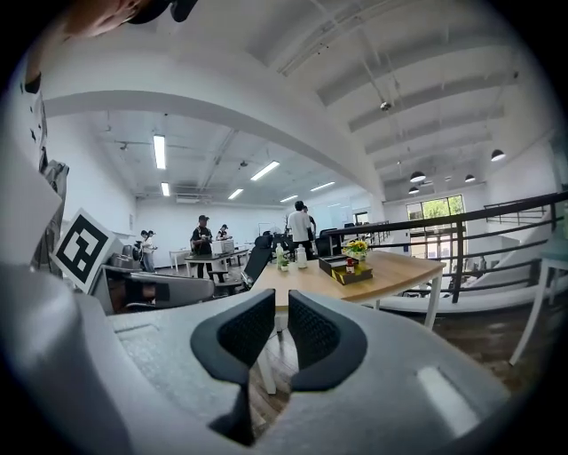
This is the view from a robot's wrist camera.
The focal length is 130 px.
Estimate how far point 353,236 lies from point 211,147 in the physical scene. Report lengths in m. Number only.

4.10

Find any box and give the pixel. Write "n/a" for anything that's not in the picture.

339,262

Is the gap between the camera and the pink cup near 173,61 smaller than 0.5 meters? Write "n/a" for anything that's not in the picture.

n/a

